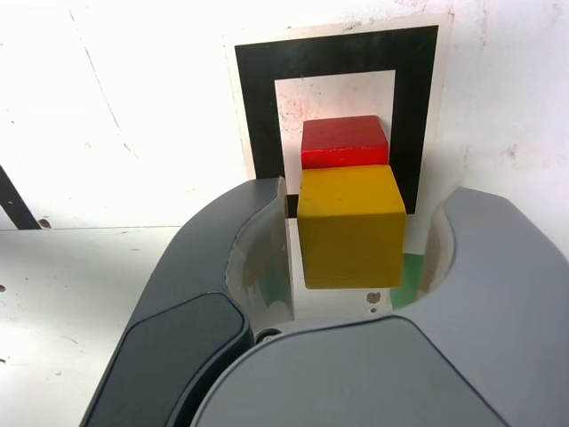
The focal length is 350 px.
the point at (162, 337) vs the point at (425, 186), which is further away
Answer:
point at (425, 186)
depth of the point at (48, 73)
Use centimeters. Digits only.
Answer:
19.0
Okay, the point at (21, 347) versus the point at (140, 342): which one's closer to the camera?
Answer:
point at (140, 342)
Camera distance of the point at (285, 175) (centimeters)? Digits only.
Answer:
21.3
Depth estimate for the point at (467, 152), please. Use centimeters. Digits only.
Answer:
19.3
